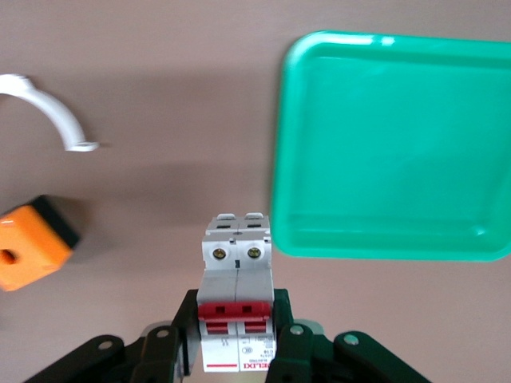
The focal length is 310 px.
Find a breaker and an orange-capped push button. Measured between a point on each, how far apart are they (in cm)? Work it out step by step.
Breaker: at (235, 297), depth ≈ 14.3 cm
Orange-capped push button: at (37, 241), depth ≈ 34.5 cm
Offset in the image plane ≈ 23.7 cm
Depth offset = 34.5 - 14.3 = 20.2 cm
Distance = sqrt(offset in the image plane^2 + depth offset^2) = sqrt(23.7^2 + 20.2^2) = 31.1 cm
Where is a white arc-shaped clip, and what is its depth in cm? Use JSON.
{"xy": [17, 85], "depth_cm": 31.9}
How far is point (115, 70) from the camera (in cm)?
33.0
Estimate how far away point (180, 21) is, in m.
0.31
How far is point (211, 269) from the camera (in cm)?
16.1
